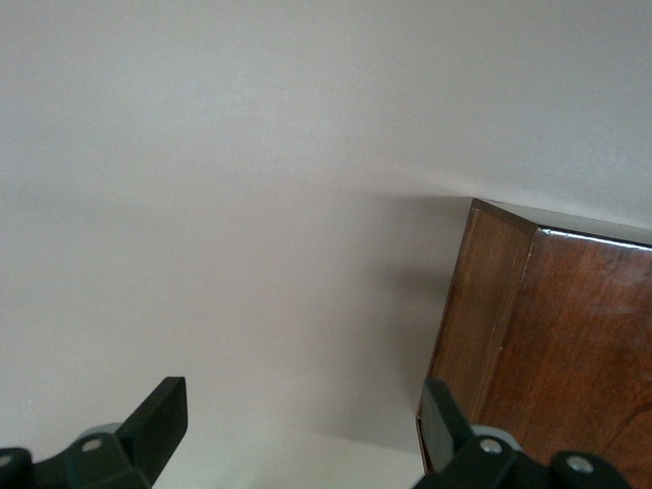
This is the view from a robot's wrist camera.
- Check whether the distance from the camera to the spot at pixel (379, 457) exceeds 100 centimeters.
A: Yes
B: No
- B
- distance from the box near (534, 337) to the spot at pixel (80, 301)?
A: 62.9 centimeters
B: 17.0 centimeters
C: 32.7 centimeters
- A
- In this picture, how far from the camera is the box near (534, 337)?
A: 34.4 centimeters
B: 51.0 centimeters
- A
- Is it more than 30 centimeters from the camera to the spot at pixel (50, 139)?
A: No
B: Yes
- B
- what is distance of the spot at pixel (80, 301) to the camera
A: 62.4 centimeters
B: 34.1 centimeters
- A
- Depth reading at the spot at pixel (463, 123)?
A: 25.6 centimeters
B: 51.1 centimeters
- B
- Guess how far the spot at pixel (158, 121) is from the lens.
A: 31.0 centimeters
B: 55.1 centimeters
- B
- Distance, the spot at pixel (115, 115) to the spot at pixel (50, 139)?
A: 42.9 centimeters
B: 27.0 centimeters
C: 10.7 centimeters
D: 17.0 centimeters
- C
